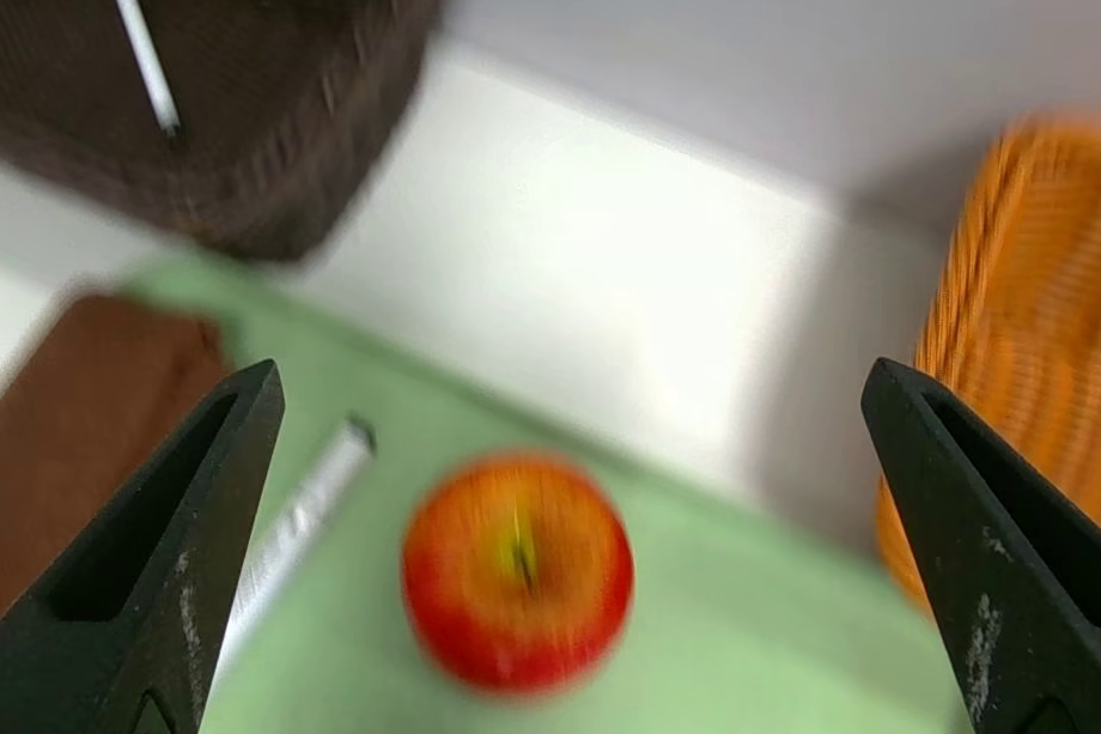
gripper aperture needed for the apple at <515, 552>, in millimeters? 72
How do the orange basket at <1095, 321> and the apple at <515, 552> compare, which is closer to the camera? apple
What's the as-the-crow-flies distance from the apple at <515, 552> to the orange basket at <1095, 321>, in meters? 0.267
